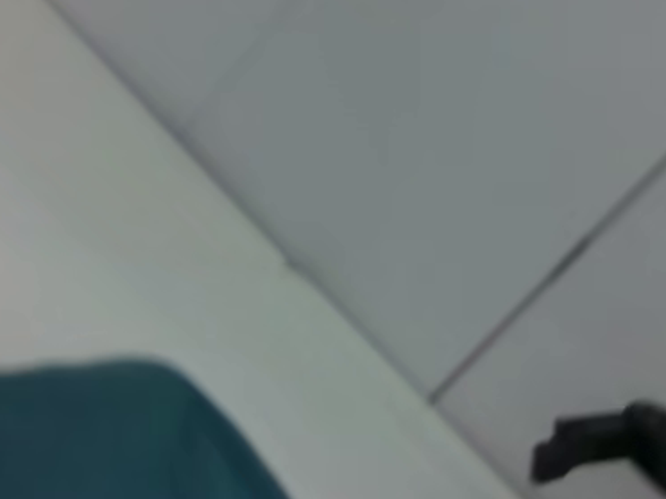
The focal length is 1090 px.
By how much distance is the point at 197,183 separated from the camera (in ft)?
3.358

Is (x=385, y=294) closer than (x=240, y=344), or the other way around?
(x=240, y=344)

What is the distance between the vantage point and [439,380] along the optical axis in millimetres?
956

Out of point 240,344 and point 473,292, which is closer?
point 240,344

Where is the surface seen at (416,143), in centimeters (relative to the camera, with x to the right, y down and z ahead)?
(7.4, -9.4, 97.6)

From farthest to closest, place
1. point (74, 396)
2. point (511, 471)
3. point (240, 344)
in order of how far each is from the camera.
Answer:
point (511, 471), point (240, 344), point (74, 396)

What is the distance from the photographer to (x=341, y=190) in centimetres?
100.8

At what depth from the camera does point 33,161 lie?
76.8cm

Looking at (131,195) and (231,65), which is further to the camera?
(231,65)

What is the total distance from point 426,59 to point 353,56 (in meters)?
0.073

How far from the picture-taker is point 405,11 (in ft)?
3.241

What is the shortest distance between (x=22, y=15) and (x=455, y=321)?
52.3 cm

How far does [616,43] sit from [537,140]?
98 millimetres

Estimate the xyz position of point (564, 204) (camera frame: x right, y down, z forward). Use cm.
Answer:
(19.0, -3.7, 91.7)

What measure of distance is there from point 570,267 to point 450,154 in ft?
0.468

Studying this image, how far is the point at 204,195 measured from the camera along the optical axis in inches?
39.54

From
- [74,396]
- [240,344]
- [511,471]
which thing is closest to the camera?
[74,396]

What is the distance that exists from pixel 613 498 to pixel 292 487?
0.356 m

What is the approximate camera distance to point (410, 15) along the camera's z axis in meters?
0.985

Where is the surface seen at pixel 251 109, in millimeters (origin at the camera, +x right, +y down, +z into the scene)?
(-79, -136, 1055)

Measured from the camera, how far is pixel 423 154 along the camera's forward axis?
3.193 ft

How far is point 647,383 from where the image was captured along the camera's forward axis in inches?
34.71

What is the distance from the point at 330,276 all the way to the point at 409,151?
0.447 feet
